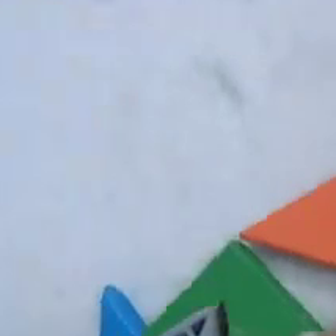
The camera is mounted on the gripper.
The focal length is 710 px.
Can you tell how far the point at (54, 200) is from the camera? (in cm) 21.3 cm
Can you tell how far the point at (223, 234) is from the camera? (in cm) 18.7 cm
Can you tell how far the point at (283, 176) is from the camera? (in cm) 18.1 cm
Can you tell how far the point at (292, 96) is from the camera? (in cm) 18.2 cm
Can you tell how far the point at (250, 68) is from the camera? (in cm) 18.9 cm
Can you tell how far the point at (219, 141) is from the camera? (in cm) 19.0 cm
